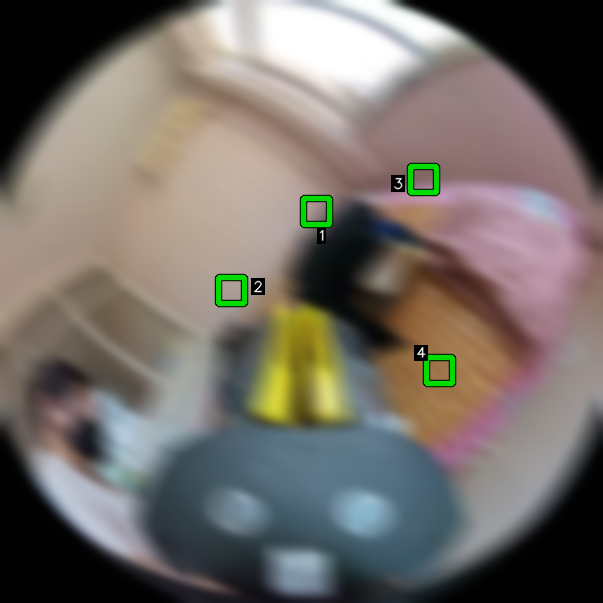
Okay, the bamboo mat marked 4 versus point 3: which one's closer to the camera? The bamboo mat marked 4.
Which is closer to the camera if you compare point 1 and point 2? Point 1.
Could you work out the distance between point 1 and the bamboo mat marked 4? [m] Approximately 1.85 m.
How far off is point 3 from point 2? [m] Approximately 2.22 m.
